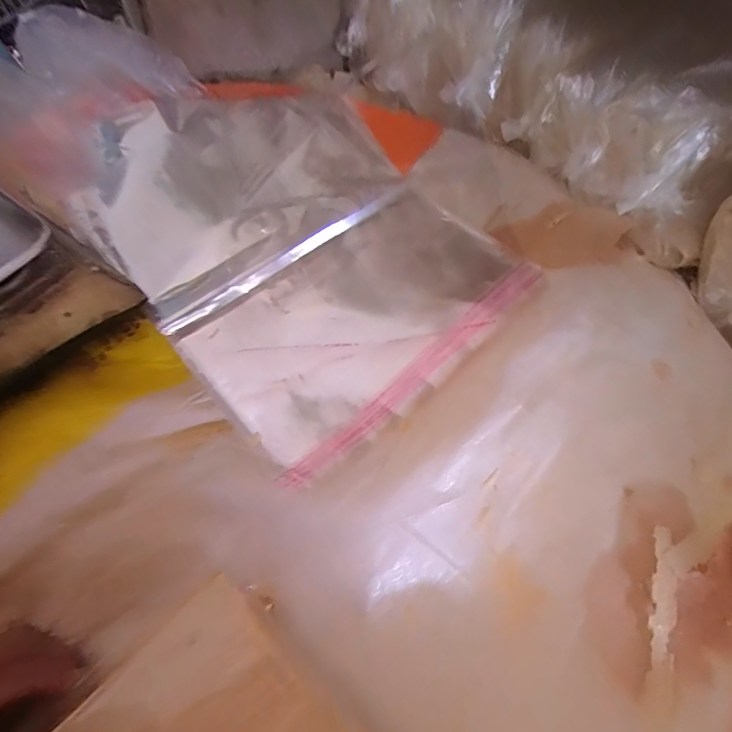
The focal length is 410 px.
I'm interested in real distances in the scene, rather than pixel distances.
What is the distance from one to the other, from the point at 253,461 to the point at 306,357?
9.1cm

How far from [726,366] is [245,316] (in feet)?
1.312

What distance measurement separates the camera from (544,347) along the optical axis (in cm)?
33.5

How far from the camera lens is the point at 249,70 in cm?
54.8

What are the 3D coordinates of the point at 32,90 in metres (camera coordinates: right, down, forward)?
(-0.351, -0.290, 0.433)

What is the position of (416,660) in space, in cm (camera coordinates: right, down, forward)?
(3.1, 18.2, 25.4)

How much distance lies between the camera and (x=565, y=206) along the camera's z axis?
398 mm

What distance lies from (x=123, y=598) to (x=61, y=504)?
0.078 m

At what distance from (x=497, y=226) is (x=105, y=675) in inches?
17.39

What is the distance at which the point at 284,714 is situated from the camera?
214 millimetres

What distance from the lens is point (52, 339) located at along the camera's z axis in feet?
1.008

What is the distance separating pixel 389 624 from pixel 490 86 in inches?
21.12

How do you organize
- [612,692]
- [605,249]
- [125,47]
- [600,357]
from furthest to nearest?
[125,47] > [605,249] > [600,357] > [612,692]

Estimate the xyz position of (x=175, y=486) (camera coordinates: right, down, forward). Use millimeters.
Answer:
(-141, 89, 304)

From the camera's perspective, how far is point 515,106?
1.480 feet

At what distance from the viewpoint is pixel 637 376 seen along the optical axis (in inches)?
12.85

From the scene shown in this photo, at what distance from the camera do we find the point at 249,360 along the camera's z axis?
0.325 m

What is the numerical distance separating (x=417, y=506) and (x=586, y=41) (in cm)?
45.5

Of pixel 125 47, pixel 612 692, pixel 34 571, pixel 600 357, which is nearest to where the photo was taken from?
pixel 612 692

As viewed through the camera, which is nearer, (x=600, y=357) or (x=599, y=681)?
(x=599, y=681)

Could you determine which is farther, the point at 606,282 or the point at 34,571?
the point at 606,282

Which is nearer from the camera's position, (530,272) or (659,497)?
(659,497)

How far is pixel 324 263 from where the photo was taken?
37.8 centimetres
